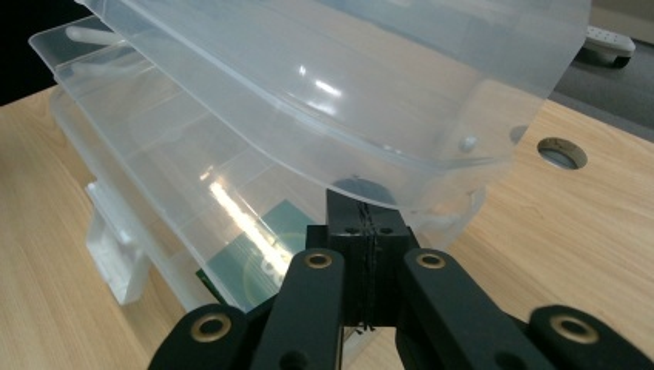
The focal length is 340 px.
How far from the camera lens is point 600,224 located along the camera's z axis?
0.31 m

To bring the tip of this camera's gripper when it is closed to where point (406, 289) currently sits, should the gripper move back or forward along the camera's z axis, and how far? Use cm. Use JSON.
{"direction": "back", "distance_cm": 4.4}

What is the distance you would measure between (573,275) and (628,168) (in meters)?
0.16

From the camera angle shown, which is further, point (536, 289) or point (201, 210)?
point (536, 289)

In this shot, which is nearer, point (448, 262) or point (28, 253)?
point (448, 262)

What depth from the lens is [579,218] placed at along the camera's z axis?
0.32 metres

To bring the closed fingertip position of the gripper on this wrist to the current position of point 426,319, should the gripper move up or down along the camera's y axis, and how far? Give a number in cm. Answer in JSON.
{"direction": "down", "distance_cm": 1.7}

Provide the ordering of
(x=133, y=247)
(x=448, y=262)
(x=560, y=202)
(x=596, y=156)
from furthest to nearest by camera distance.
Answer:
(x=596, y=156) > (x=560, y=202) > (x=133, y=247) > (x=448, y=262)

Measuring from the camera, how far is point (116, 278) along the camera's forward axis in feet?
0.72

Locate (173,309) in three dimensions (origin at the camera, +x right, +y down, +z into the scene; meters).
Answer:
(-0.122, 0.100, 0.267)

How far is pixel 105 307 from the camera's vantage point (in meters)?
0.27

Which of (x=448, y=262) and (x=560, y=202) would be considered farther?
(x=560, y=202)

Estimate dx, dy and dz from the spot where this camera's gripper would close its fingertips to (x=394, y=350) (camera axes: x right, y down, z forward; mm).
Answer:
(41, 116, 134)

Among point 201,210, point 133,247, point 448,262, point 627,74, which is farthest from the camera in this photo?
point 627,74

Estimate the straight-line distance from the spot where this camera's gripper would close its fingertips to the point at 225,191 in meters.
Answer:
0.15

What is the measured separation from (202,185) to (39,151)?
0.28 m

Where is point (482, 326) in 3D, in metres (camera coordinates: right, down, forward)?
(0.024, 0.022, 0.052)

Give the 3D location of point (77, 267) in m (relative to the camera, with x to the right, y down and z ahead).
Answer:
(-0.217, 0.072, 0.291)

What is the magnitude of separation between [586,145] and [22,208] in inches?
23.77

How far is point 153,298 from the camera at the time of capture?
272 millimetres

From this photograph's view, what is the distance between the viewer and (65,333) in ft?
0.84

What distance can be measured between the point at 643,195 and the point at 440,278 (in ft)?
1.30

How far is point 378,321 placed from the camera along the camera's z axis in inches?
3.18

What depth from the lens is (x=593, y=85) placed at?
1429 millimetres

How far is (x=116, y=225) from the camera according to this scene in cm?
20.4

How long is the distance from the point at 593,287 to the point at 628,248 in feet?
0.20
